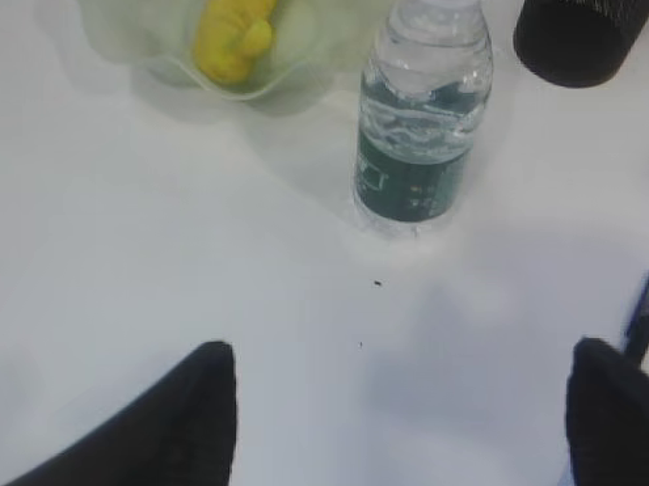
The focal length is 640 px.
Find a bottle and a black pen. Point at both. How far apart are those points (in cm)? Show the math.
Bottle: at (425, 83), depth ≈ 26.7 cm
Black pen: at (644, 321), depth ≈ 35.3 cm
Difference across the image ≈ 16.7 cm
Depth difference = 35.3 - 26.7 = 8.6 cm
Distance = sqrt(difference across the image^2 + depth difference^2) = sqrt(16.7^2 + 8.6^2) = 18.8 cm
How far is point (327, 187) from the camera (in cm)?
38.6
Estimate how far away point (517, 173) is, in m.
0.405
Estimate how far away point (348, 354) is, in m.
0.335
